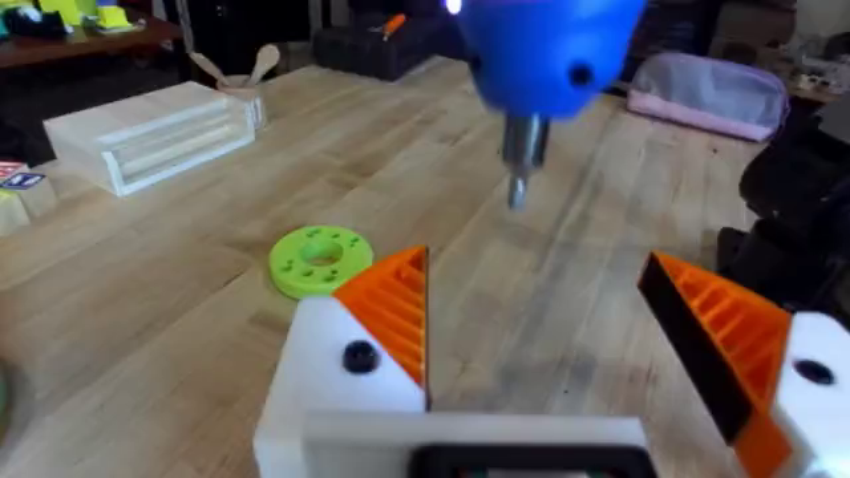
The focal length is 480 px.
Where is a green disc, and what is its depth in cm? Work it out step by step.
Position in the image: (320, 254)
Endpoints: (269, 267), (372, 252)
Size in the image = √((372 - 269)² + (267 - 252)²) = 104 px
Physical size ≈ 9.0 cm
Depth = focal length · physical size / size in the image = 480 · 9.0 / 104 = 41.5 cm
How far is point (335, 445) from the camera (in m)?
0.09
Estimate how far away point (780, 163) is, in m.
0.37
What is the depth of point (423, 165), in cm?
63.0
